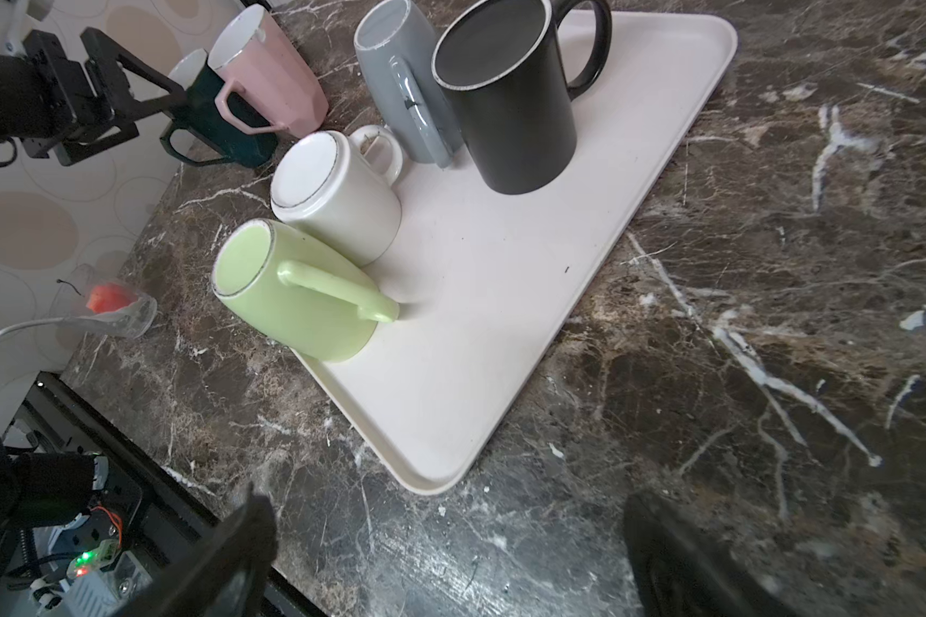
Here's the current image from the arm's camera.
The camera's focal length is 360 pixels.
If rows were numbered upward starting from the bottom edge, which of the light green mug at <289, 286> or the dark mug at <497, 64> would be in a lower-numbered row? the light green mug
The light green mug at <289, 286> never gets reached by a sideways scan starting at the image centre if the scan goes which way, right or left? right
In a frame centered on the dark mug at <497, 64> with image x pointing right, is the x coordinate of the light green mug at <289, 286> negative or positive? negative
